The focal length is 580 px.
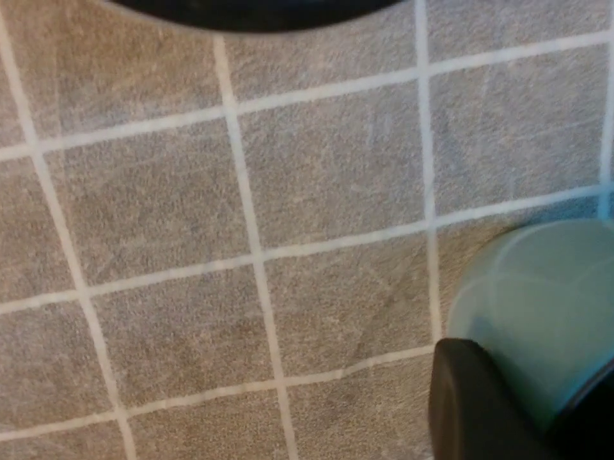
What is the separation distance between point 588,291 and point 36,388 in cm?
14.3

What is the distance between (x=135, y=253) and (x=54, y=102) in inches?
1.68

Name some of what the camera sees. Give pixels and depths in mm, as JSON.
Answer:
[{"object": "cup wall", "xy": [559, 287], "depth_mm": 117}]

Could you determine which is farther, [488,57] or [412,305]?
[412,305]

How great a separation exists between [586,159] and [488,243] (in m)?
0.034

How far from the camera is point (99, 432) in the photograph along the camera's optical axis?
16.8 centimetres

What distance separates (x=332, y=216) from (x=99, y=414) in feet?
0.293

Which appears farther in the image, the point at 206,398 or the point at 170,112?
the point at 206,398

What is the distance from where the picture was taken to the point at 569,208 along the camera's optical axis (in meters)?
0.164

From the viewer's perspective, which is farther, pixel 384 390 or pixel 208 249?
pixel 384 390

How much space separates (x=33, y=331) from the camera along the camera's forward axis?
15.6 centimetres

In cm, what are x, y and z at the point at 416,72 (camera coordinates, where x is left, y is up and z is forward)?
(-2.7, 3.9, 14.5)

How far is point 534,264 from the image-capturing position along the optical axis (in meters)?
0.131

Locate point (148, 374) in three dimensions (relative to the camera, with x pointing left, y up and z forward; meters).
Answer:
(0.046, -0.042, 0.164)

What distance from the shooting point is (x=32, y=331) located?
156 millimetres

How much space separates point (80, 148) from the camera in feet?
0.461

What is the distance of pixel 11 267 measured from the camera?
14.9 centimetres

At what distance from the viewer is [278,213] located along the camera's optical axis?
15.4cm
